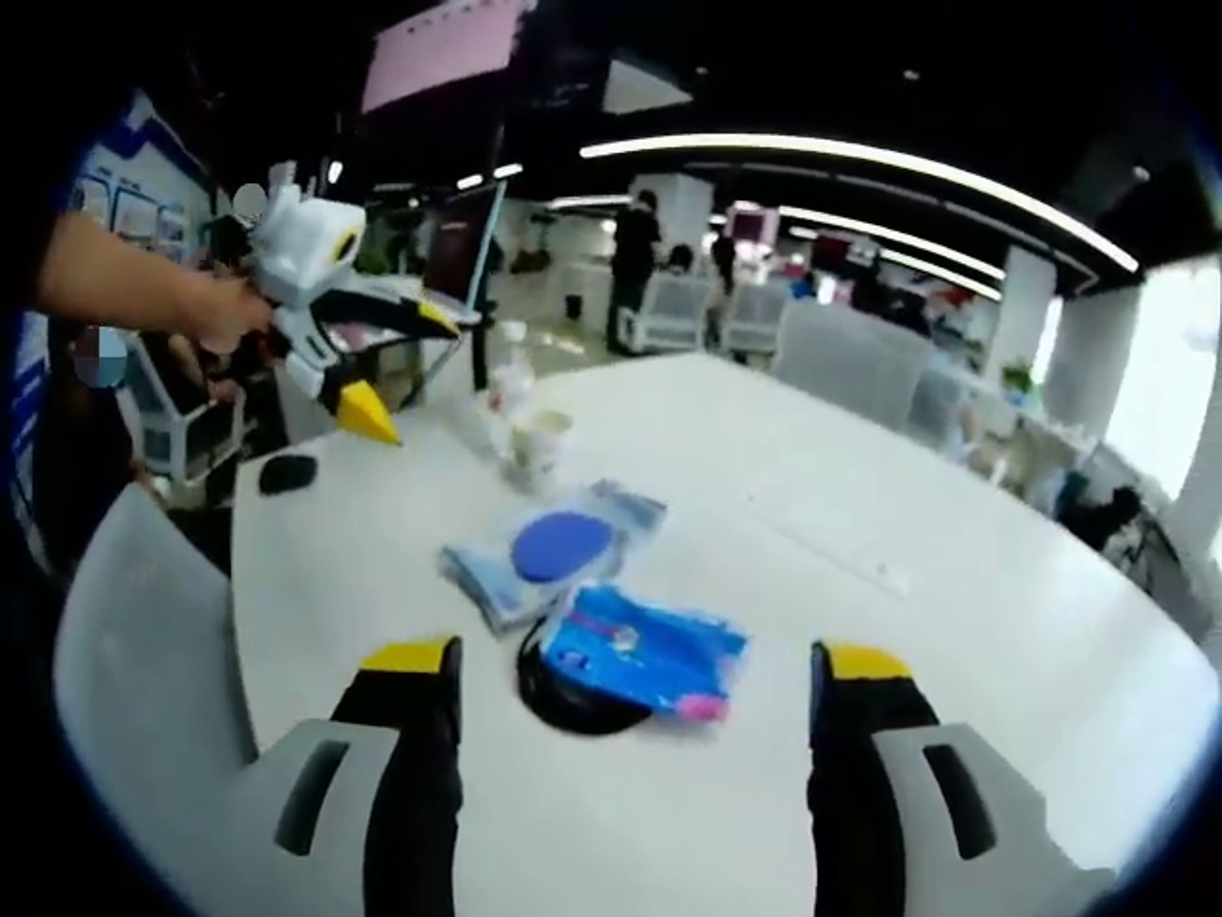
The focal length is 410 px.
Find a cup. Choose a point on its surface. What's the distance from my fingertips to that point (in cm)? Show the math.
Where the fingertips would meet: at (663, 630), depth ≈ 12.8 cm
Cup: at (541, 434), depth ≈ 43.2 cm
Forward = object depth - fingertip depth = 43.2 - 12.8 = 30.4 cm
Right of the fingertips ≈ -10.8 cm
Down from the fingertips ≈ -8.8 cm
Distance = √(forward² + right² + down²) = √(30.4² + (-10.8)² + (-8.8)²) = 33.4 cm
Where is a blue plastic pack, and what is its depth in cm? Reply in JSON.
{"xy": [655, 658], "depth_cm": 26.2}
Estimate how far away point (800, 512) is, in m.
0.498
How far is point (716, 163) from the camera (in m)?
4.309
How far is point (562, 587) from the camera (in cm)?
34.2
